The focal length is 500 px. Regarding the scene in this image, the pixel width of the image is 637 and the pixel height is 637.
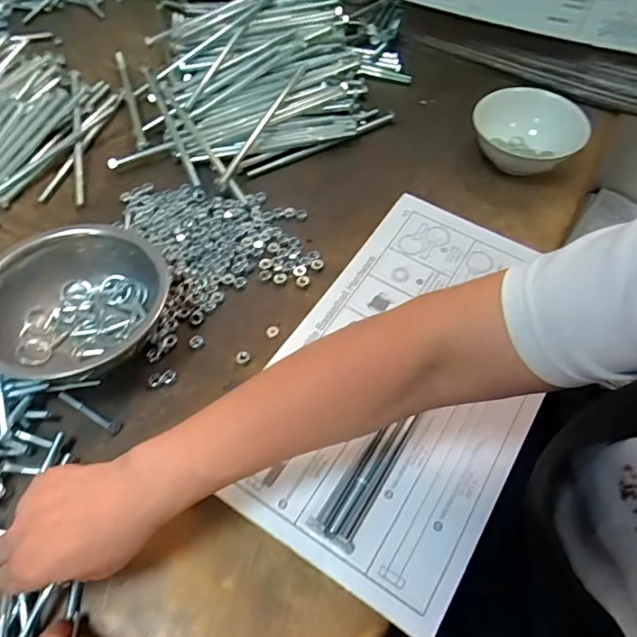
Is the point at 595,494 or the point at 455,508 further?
the point at 455,508

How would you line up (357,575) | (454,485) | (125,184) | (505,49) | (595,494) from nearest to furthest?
1. (595,494)
2. (357,575)
3. (454,485)
4. (125,184)
5. (505,49)

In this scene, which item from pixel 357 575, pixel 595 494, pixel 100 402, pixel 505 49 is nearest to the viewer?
pixel 595 494

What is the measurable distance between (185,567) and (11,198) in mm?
496

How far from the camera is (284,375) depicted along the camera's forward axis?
0.311 m

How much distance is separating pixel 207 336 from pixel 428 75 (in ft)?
1.866

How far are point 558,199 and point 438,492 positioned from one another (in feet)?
1.390

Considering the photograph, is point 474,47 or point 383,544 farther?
point 474,47

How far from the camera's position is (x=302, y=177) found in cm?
64.2

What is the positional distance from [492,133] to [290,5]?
0.377 metres

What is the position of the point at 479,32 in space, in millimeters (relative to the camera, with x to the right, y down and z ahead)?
(237, -420, 741)

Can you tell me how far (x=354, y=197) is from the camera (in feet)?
2.101

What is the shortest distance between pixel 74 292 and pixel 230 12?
52.3cm

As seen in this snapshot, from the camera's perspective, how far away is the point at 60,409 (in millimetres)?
475

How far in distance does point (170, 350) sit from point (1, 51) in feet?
1.851

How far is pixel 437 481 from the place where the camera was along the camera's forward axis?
41.5 centimetres

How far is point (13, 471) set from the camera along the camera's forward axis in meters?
0.436

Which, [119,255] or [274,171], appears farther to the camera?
[274,171]

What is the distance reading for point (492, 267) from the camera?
0.537 meters

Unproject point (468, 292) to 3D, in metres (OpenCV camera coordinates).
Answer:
(0.093, -0.016, 0.313)

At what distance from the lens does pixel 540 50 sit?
0.733 metres

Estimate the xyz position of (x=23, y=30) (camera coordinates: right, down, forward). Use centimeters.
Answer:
(-50.0, -48.7, 85.1)

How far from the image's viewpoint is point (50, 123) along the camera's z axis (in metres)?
0.686
